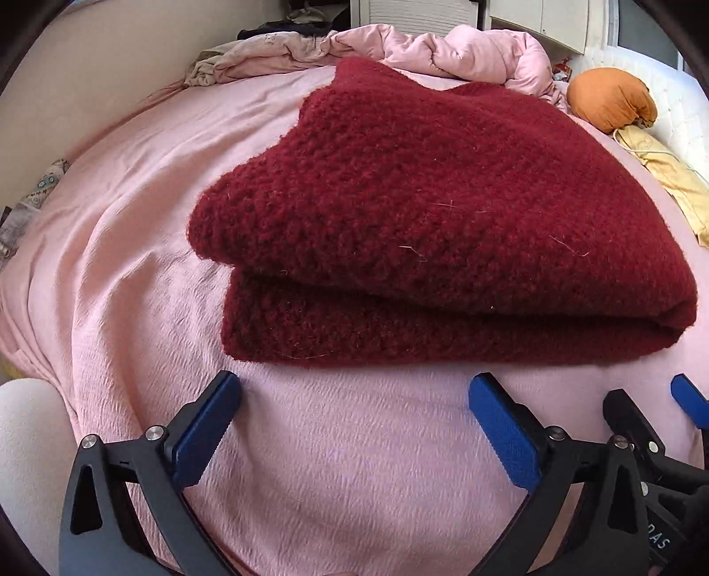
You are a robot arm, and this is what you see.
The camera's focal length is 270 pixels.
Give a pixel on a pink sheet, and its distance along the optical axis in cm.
x=337, y=465, 9 cm
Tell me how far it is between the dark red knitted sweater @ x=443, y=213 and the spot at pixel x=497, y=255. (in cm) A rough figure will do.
2 cm
